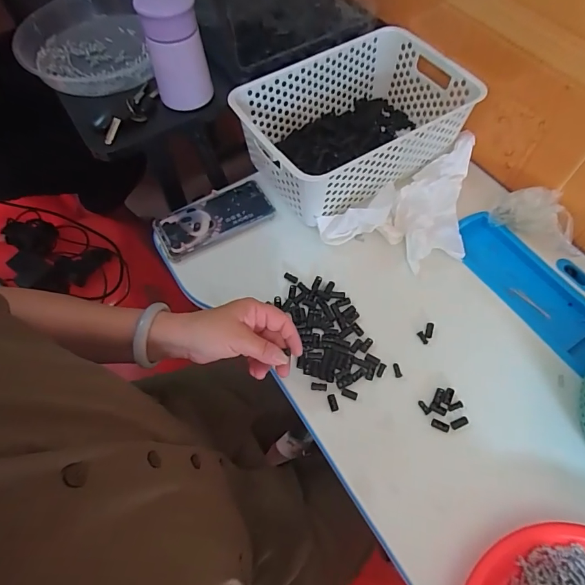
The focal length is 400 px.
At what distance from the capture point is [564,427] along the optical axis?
440 millimetres

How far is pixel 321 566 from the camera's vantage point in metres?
0.467

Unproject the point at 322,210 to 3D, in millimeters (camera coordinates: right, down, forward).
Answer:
(41, -112, 550)

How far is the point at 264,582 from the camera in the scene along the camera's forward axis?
0.427m

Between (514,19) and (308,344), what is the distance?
0.474 m

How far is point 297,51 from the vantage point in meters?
0.613

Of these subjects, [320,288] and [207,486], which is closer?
[207,486]

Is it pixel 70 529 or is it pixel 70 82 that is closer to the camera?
pixel 70 529

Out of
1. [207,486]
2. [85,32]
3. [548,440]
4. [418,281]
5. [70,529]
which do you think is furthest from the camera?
[85,32]

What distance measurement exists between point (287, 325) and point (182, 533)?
0.217 metres

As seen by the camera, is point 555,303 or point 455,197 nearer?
point 555,303

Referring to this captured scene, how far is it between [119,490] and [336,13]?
79.6 cm

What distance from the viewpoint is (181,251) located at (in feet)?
1.842

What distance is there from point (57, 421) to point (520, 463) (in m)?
0.438

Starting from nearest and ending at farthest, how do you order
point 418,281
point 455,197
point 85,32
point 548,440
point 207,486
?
point 207,486 < point 548,440 < point 418,281 < point 455,197 < point 85,32

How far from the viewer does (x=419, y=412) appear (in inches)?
17.76

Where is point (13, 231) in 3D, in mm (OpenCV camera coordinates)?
(-555, -121, 796)

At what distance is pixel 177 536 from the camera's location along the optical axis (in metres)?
0.267

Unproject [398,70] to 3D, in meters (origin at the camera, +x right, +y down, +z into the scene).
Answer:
(0.177, -0.371, 0.671)

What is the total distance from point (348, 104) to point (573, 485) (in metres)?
0.631

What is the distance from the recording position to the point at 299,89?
628mm

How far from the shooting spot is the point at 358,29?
648mm

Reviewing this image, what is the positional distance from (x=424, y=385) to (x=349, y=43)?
20.58 inches
